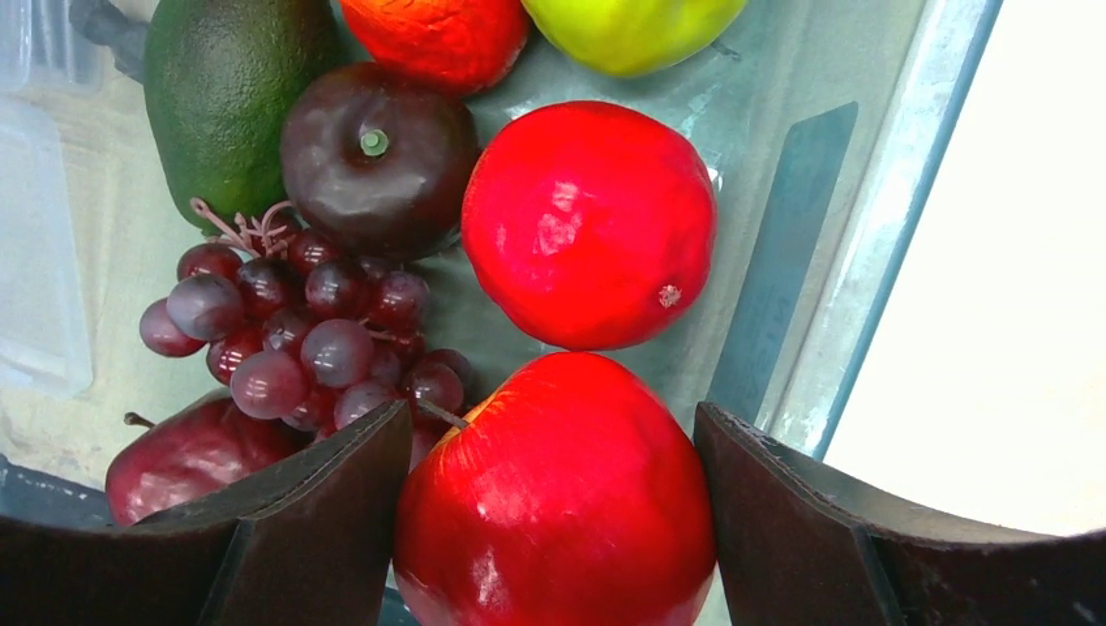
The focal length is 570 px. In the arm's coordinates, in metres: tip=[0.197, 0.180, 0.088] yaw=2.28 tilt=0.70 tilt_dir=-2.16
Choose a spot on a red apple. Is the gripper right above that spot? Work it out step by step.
Red apple: pixel (561, 509)
Going straight down, the gripper lands at: (556, 421)
Error right in the picture ≈ 0.011 m
Error up in the picture ≈ -0.003 m
Picture right, in the arm's axes = (cos(yaw), sin(yaw)) = (cos(2.28), sin(2.28)) = (-0.651, 0.759)
Picture up, in the arm's axes = (-sin(yaw), cos(yaw)) = (-0.759, -0.651)
Move = error right × picture right + error up × picture up = 0.011 × (-0.651, 0.759) + (-0.003) × (-0.759, -0.651) = (-0.005, 0.010) m
Target = tip + move = (0.197, 0.180) + (-0.005, 0.010) = (0.192, 0.190) m
Length of the move = √((-0.005)² + 0.010²) = 0.011 m
Lined up (within 0.02 m)? 0.011 < 0.02, so yes
